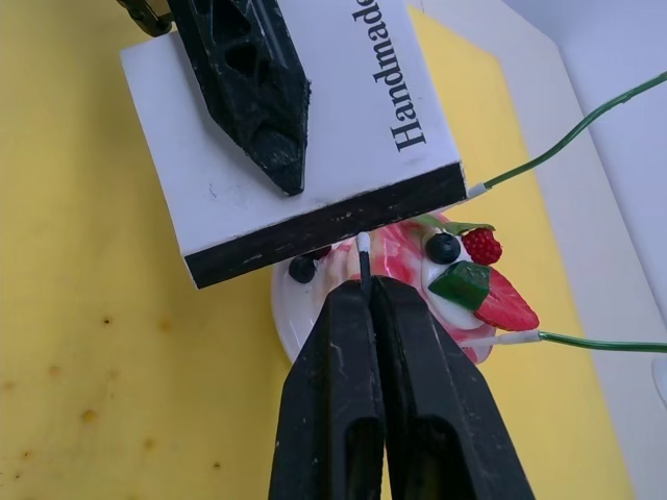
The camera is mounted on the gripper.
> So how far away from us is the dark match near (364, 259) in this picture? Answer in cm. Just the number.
11
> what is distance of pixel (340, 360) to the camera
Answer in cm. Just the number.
7
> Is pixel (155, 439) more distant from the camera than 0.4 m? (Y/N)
N.
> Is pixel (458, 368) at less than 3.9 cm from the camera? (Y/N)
N.
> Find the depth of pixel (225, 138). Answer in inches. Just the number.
4
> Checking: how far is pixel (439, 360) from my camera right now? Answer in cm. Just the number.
7
